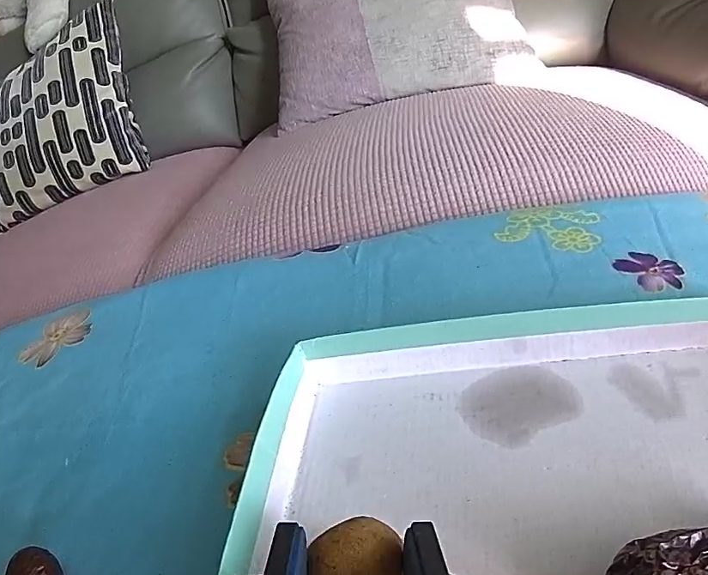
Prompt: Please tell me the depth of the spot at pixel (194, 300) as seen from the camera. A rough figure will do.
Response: Somewhere near 42 cm.

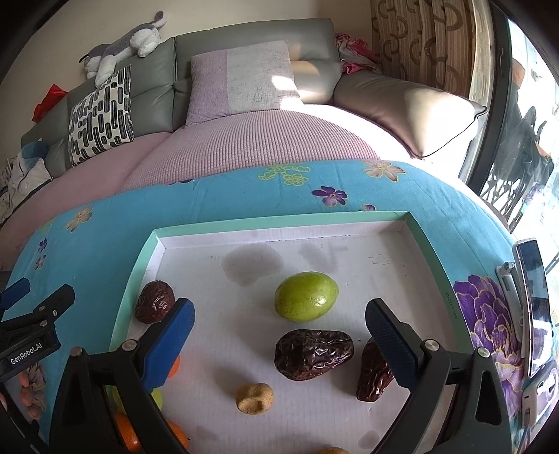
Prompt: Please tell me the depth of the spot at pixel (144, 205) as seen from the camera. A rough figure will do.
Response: Somewhere near 31 cm.

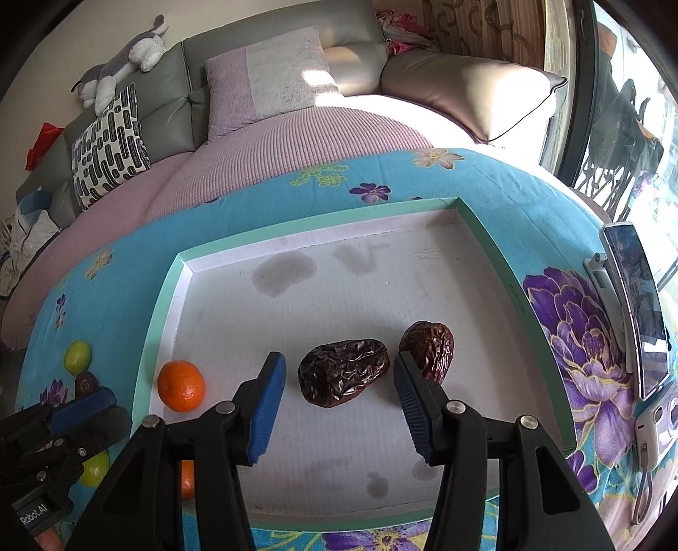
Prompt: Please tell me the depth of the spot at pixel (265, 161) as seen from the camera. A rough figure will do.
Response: Somewhere near 41 cm.

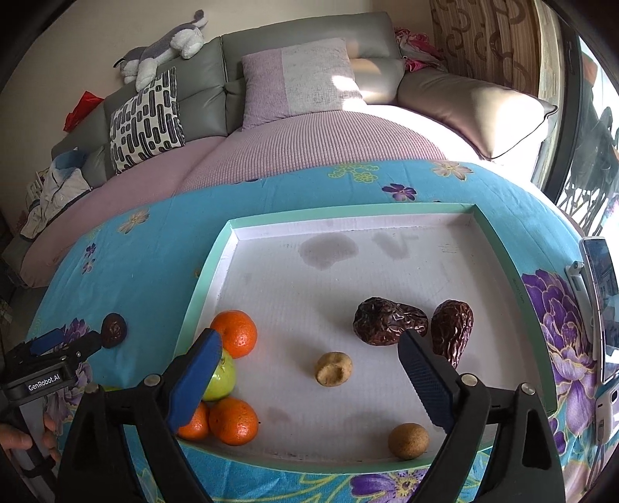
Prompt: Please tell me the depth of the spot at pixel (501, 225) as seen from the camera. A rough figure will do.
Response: Somewhere near 23 cm.

